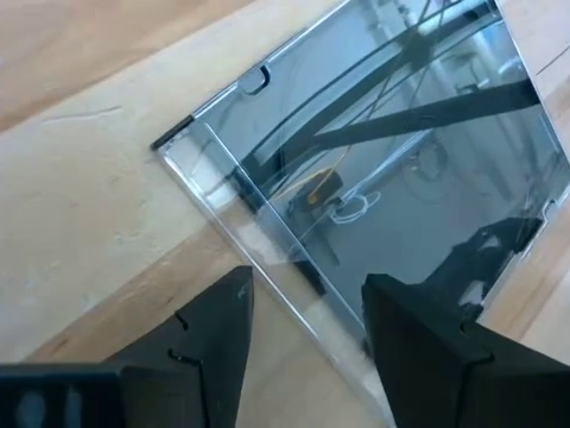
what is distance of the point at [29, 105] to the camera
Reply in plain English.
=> I'd estimate 8.4 cm.
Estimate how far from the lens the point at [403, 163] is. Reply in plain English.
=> Around 13.3 cm.
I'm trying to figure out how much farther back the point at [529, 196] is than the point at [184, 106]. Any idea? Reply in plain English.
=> About 6.8 cm further away.
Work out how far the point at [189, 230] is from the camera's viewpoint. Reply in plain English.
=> I'd estimate 10.0 cm.
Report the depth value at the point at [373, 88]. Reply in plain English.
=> The camera is 12.6 cm from the point at [373, 88].
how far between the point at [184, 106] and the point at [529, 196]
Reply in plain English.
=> Around 14.9 cm.
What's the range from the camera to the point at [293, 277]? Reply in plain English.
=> Approximately 11.5 cm.
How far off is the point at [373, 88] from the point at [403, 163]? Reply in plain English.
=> ~2.7 cm
